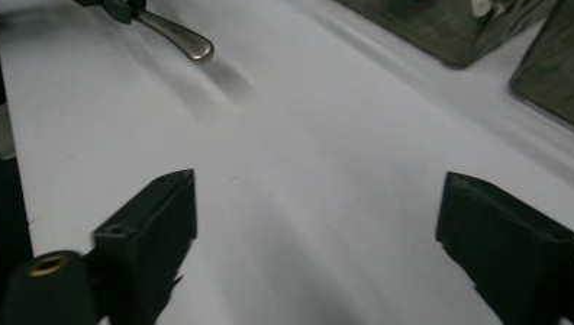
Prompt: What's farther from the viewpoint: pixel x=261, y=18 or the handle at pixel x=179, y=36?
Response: pixel x=261, y=18

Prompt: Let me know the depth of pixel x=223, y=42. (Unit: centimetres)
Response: 25.2cm

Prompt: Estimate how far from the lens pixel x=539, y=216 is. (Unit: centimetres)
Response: 6.8cm

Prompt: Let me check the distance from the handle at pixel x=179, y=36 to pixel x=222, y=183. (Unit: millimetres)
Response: 98mm

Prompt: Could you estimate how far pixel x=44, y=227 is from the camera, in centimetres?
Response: 17.2cm

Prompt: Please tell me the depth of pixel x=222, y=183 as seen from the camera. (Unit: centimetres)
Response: 17.4cm

